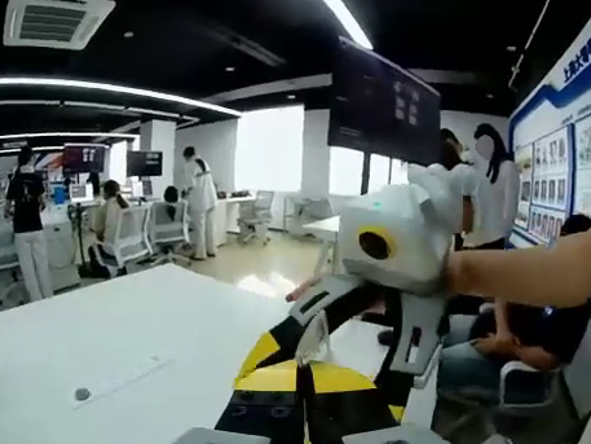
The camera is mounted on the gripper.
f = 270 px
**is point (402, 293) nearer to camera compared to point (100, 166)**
yes

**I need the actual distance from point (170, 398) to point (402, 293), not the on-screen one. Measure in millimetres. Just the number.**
500

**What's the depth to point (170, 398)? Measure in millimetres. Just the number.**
418

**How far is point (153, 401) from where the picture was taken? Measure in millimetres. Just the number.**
396

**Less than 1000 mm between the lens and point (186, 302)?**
yes

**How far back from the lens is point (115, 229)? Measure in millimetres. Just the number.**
2148

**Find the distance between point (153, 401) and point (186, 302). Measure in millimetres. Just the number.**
470

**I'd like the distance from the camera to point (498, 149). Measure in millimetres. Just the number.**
1424

